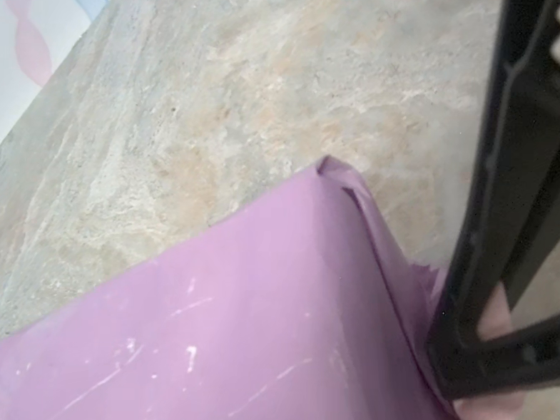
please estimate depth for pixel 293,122 10 inches
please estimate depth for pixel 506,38 3 inches
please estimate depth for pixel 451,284 4 inches
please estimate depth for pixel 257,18 13 inches
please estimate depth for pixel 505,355 3 inches
